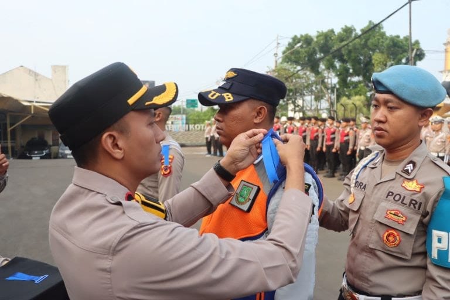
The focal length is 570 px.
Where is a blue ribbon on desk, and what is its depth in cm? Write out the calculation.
Pixel: (27, 277)
Endpoints: (4, 278), (47, 276)
Size in the image = √((47 − 4)² + (278 − 276)²) = 43 px
Physical size ≈ 11.5 cm
Depth = focal length × physical size / size in the image = 570 × 11.5 / 43 = 152.4 cm
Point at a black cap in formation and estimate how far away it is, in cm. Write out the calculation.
Pixel: (105, 102)
Endpoints: (52, 122), (174, 82)
Size in the image = √((174 − 52)² + (122 − 82)²) = 128 px
Physical size ≈ 26.5 cm
Depth = focal length × physical size / size in the image = 570 × 26.5 / 128 = 118.0 cm
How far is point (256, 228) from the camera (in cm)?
139.0
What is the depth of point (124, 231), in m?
1.091
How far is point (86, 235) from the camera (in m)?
1.110
